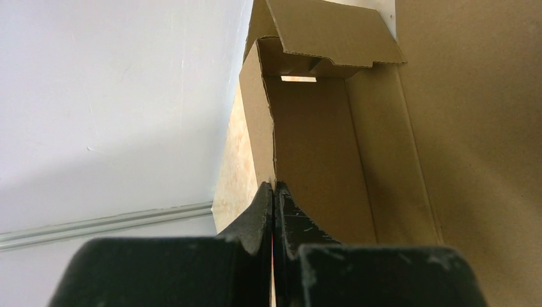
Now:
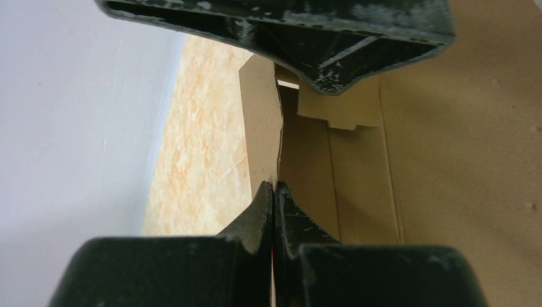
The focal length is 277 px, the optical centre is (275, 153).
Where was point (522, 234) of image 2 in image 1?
out of view
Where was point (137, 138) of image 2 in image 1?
[216, 59]
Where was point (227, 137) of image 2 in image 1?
hidden
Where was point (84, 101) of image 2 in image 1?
[154, 14]
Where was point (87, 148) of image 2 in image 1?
[164, 70]
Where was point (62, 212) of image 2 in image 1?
[150, 134]
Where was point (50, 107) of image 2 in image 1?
[121, 23]
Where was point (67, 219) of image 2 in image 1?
[155, 141]
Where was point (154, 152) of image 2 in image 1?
[234, 76]
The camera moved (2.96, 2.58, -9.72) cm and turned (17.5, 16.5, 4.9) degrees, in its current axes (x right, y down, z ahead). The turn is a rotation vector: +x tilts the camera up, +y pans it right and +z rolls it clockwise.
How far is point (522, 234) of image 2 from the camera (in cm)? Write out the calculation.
Match in image 1: out of view, so can't triangulate
Depth: about 14.5 cm
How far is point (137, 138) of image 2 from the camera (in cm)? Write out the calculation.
Match in image 1: (216, 59)
Lens distortion: small
Without the rotation = (216, 59) rotated by (-17.5, -16.5, -4.9) degrees = (125, 151)
Parallax in y = 151 - 138 = 13 px
Pixels from centre = 151 - 153 = -2 px
Depth = (focal length * move down - pixels from centre * move ahead) / parallax = (277 * 2.58 - (-2) * (-9.72)) / 13 = (714.66 - 19.44) / 13 = 695.22 / 13 = 53.5 cm
